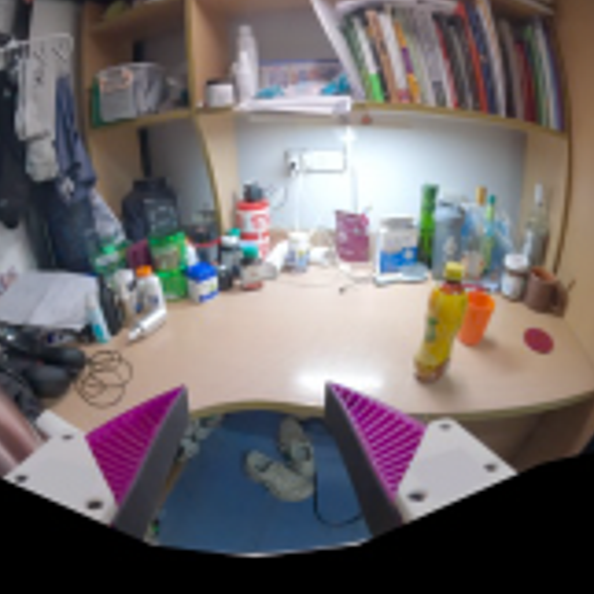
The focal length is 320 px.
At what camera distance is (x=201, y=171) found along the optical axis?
109.8 centimetres

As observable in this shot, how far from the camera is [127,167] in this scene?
93.2cm

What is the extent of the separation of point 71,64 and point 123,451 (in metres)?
1.07

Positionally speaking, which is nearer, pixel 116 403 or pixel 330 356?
pixel 116 403

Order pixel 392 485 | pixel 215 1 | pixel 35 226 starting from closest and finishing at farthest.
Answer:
pixel 392 485, pixel 215 1, pixel 35 226

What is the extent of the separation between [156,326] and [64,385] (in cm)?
26.2

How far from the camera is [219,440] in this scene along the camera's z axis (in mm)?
1280

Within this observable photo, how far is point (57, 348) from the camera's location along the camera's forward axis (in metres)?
0.48

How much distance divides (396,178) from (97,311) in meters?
0.98

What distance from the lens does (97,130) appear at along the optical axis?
2.343 feet

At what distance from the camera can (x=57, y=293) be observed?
1.908 ft

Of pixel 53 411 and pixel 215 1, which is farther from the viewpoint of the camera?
pixel 215 1

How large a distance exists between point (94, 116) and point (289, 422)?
1.32 m

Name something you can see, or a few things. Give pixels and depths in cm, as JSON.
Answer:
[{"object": "wooden desk", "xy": [285, 352], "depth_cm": 61.9}, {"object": "blue floor", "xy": [230, 488], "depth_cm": 107.2}, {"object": "yellow bottle", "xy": [440, 326], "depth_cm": 46.2}, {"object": "orange cup", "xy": [477, 315], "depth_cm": 56.6}]

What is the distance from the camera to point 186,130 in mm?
1026

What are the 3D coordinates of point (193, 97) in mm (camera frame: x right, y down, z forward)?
(-241, -483, 646)

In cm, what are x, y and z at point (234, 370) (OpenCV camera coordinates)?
(-11.2, 13.6, 57.2)

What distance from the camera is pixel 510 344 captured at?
1.924 ft
